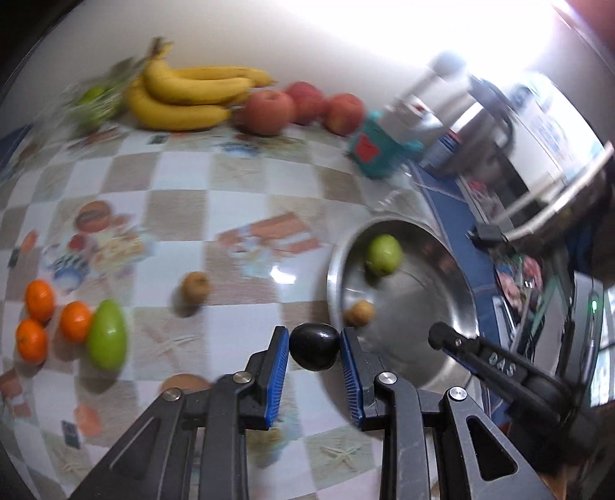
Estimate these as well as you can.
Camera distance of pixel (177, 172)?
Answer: 21.3 cm
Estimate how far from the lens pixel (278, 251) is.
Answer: 22.6 cm
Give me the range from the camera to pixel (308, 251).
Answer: 23.8 cm
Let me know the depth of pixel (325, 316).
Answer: 21.8 cm
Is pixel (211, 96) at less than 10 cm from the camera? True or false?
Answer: false
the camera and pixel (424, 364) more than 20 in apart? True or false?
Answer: false
